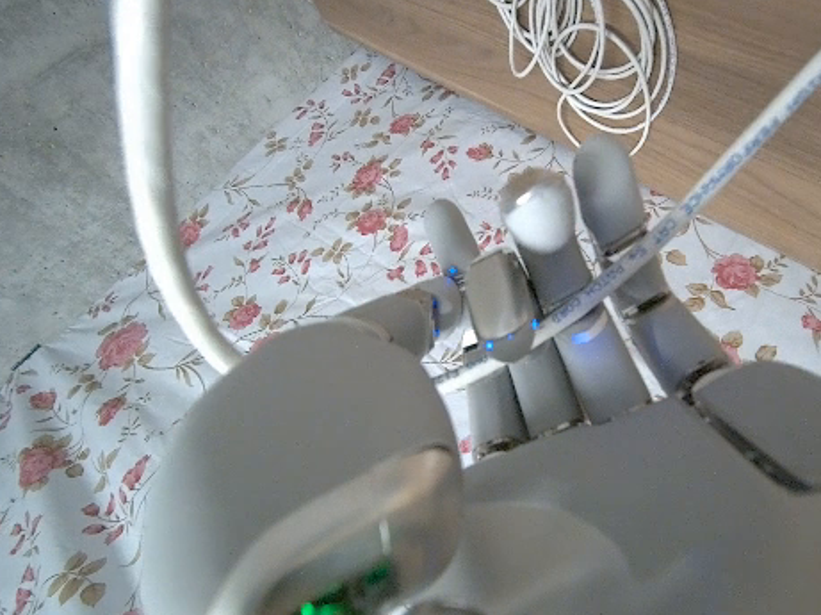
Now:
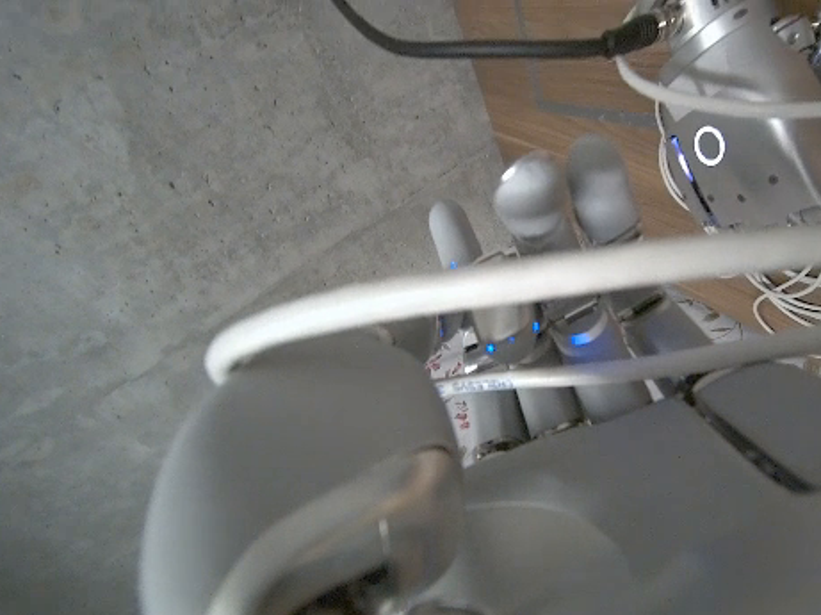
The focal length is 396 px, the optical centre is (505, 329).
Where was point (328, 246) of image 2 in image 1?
[40, 68]
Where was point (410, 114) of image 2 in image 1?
out of view
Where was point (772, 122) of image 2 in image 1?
out of view
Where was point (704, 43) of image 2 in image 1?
out of view
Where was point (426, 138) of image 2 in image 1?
out of view
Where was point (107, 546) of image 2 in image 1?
out of view
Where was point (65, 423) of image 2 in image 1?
out of view
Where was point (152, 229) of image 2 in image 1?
out of view
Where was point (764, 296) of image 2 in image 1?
[563, 98]
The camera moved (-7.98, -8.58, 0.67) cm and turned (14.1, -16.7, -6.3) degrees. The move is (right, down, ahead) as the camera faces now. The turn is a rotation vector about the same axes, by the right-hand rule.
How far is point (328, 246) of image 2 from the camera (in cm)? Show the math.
In image 1: (40, 68)
Lens distortion: small, but non-square pixels can throw off triangulation
Depth by eye ≈ 83.8 cm
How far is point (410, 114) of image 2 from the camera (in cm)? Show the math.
In image 1: out of view, so can't triangulate
Depth by eye ≈ 81.0 cm
